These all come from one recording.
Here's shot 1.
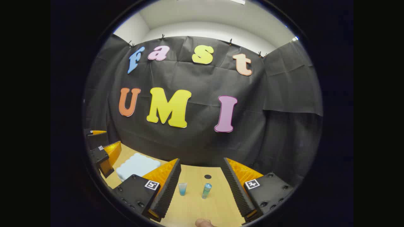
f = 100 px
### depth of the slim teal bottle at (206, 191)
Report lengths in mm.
471mm

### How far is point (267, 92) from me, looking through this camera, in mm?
891mm

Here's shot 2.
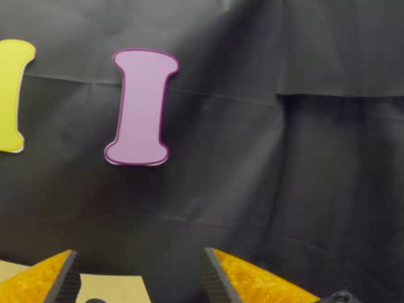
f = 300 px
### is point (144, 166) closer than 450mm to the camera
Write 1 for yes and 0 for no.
0

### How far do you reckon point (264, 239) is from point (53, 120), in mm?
805mm

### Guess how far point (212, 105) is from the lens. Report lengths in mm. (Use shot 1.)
819mm

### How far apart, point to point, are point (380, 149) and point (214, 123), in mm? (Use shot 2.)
486mm

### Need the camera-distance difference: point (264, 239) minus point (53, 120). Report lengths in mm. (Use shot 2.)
307mm

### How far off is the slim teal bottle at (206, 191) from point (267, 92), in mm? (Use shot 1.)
1121mm

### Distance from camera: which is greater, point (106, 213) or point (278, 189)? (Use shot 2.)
point (278, 189)

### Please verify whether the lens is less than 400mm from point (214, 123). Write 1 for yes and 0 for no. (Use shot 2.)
0

